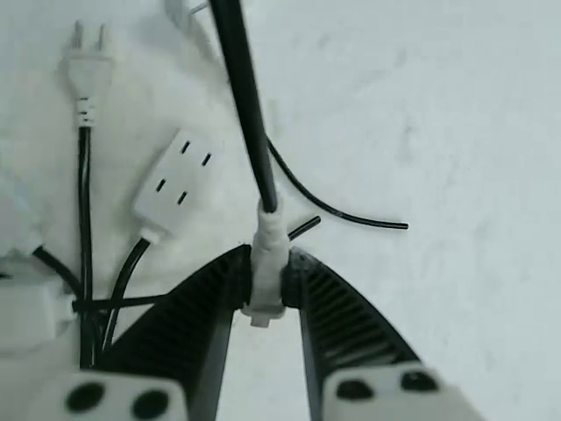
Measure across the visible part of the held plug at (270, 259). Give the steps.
Physical size ≈ 1.2 cm
Edge pixels: (251, 256), (288, 262)
Size in the image = sqrt((288 - 251)^2 + (262 - 256)^2) = 37 px
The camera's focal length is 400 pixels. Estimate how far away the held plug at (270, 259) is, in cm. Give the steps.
Depth = focal length * physical size / size in the image = 400 * 1.2 / 37 = 13.0 cm
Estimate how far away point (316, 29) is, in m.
0.23
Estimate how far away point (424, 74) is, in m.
0.23
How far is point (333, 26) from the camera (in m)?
0.23
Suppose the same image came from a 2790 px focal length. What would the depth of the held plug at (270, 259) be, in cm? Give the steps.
Depth = focal length * physical size / size in the image = 2790 * 1.2 / 37 = 90.5 cm
